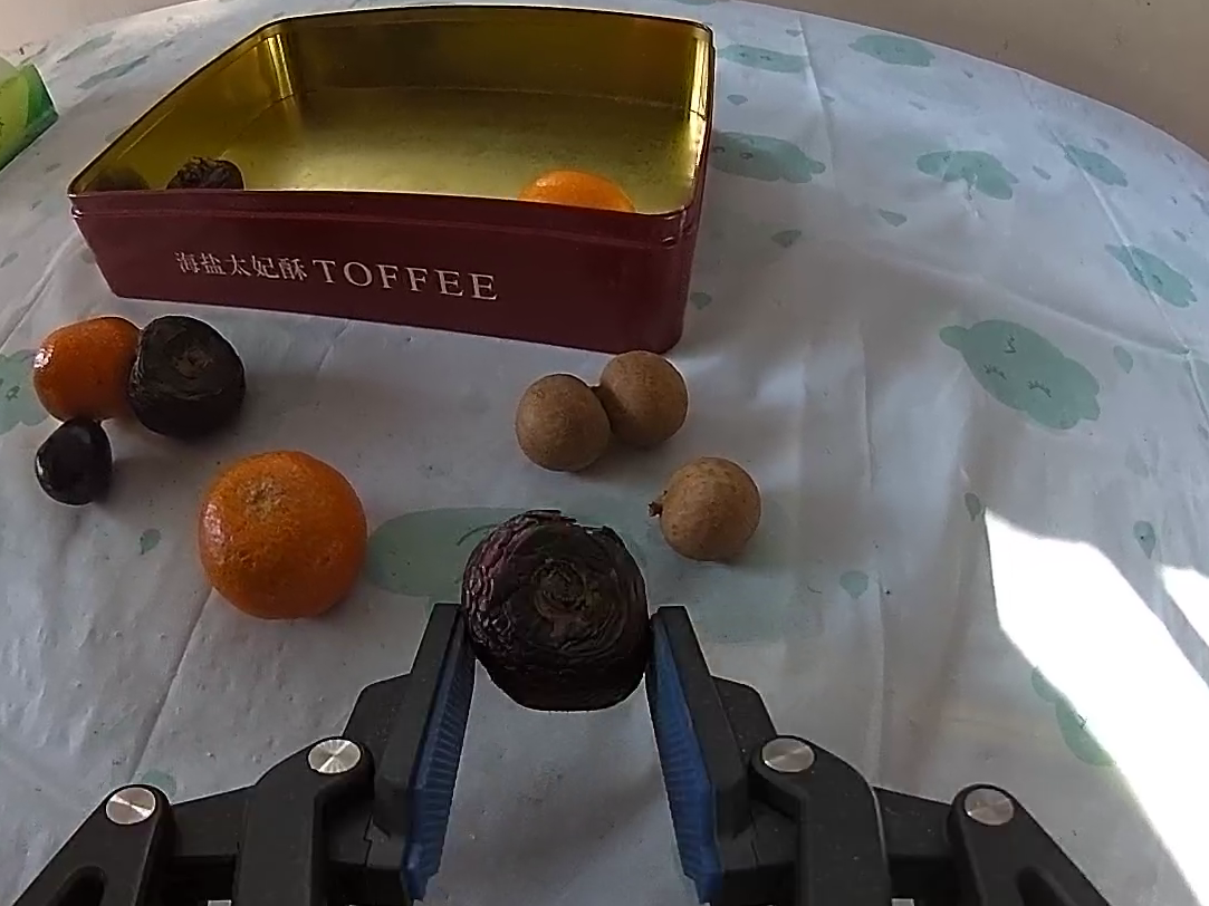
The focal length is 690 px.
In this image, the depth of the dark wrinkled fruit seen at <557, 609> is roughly 0.110 meters.
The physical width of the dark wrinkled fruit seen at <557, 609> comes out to 0.030 meters.
